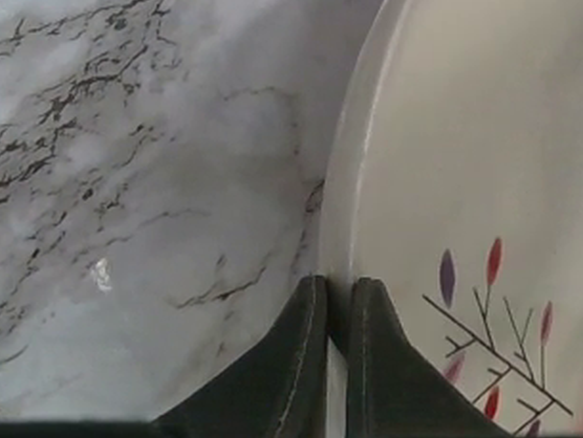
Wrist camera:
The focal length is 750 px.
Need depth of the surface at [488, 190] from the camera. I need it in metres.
about 0.189 m
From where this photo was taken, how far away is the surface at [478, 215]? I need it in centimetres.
about 18.7 cm
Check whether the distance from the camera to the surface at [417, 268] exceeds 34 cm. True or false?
false
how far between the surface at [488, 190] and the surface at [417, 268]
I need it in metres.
about 0.035 m
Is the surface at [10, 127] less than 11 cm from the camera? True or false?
false
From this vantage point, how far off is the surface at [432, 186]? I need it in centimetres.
about 17.2 cm
